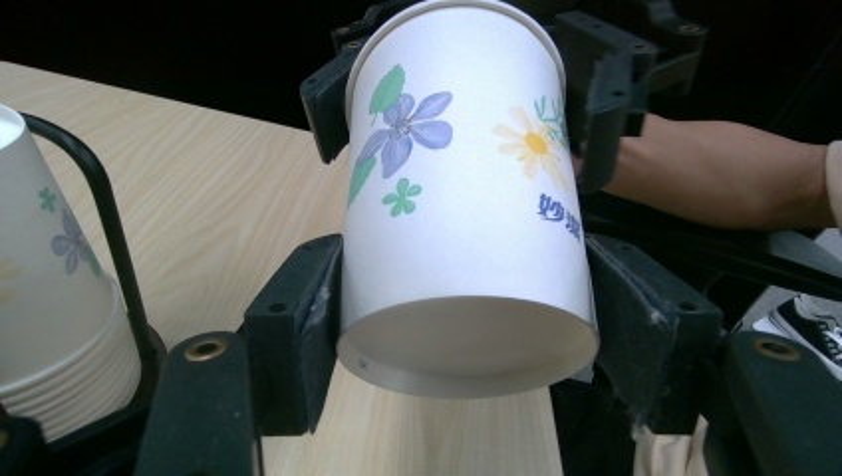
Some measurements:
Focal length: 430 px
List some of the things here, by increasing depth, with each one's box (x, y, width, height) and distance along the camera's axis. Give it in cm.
1. black wire cup holder: [20, 113, 147, 294], 22.1 cm
2. shoe: [751, 296, 91, 85], 131.7 cm

